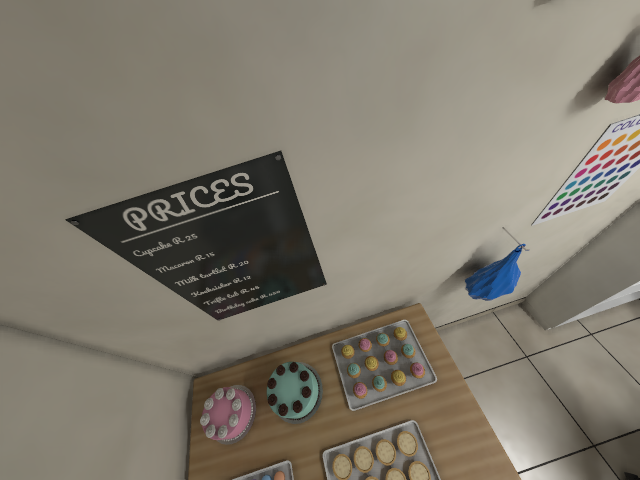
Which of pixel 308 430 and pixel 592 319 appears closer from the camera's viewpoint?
pixel 308 430

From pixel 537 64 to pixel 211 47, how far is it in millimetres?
585

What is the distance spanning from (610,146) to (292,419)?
4.769 ft

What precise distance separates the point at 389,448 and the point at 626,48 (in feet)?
4.228

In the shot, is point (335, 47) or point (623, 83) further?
point (623, 83)

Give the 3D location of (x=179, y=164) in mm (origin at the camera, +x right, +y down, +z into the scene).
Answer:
(-249, -134, 431)

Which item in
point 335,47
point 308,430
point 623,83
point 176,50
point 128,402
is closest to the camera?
point 176,50

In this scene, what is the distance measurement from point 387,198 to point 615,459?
7.091 feet

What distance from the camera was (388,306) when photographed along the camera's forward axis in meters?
1.253

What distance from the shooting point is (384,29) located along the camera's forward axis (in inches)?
14.23

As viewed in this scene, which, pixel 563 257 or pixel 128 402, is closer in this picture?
pixel 128 402

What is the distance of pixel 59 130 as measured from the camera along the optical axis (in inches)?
13.79

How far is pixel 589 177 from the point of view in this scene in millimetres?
816

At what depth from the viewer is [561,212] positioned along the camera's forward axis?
95.7 cm

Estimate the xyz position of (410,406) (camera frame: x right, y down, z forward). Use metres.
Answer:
(0.368, 0.676, 0.989)

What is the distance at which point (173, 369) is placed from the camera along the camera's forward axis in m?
1.132

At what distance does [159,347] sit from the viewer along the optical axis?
0.932 meters

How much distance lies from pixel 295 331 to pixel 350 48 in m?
1.102

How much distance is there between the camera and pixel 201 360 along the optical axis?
1139 mm

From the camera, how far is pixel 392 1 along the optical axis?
33.9 centimetres

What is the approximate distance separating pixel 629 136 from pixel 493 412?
170.5cm

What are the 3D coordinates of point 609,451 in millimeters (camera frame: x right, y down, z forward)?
(1674, 1223, 1409)

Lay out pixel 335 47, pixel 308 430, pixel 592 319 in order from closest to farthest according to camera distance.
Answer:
pixel 335 47 < pixel 308 430 < pixel 592 319
